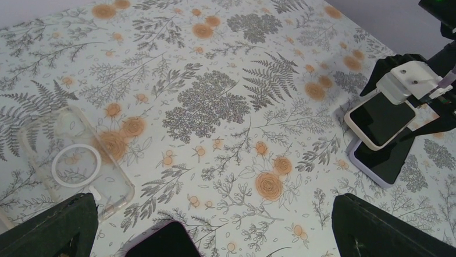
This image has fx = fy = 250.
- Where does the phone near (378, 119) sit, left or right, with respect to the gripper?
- right
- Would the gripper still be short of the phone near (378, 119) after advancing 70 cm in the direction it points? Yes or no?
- no
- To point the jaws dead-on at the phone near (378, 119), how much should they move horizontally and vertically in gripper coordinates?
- right by 28.1 cm / down by 11.4 cm
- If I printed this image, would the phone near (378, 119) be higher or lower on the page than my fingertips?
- higher
